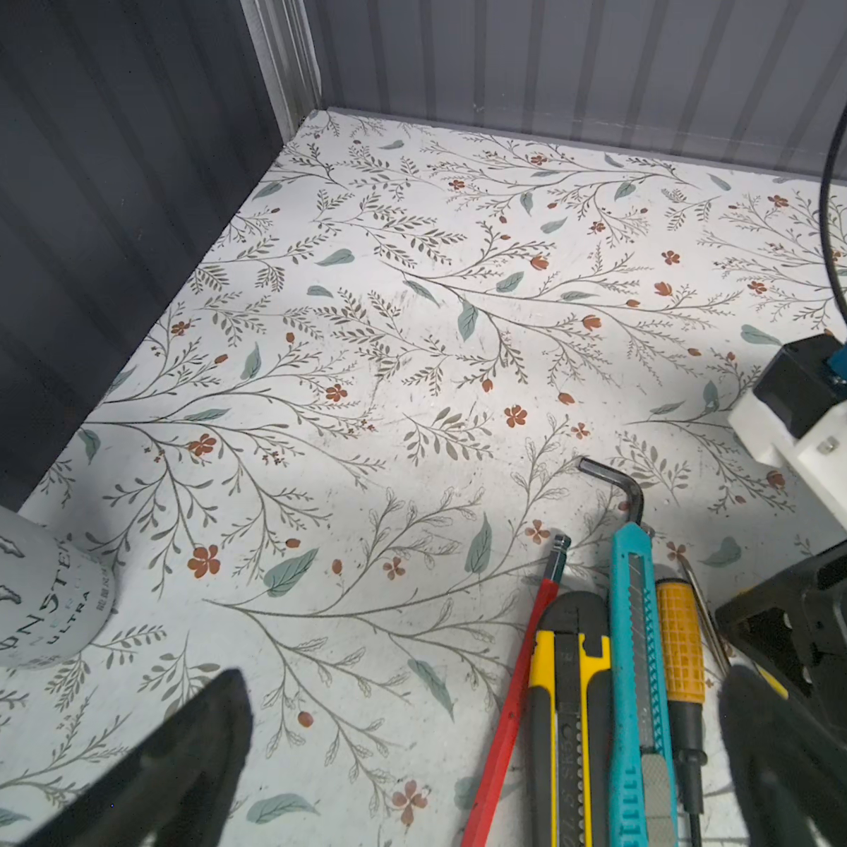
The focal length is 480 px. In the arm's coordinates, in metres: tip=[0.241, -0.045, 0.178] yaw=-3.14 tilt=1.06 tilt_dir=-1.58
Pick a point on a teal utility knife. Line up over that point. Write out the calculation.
Teal utility knife: at (649, 766)
Where the gripper would land: (471, 743)
Gap right in the picture ~ 0.082 m
Gap up in the picture ~ -0.010 m
Picture right, in the arm's axes = (cos(yaw), sin(yaw)) = (cos(-3.14), sin(-3.14)) = (-1.000, -0.002)
Picture up, in the arm's axes = (-sin(yaw), cos(yaw)) = (0.002, -1.000)
Move = gap right * picture right + gap up * picture up = 0.082 * (-1.000, -0.002) + (-0.010) * (0.002, -1.000) = (-0.082, 0.010) m
Target = tip + move = (0.241, -0.045) + (-0.082, 0.010) = (0.159, -0.035) m
Distance to move = sqrt((-0.082)**2 + 0.010**2) = 0.083 m
Lined up to begin with (within 0.02 m)? 0.083 >= 0.02, so no
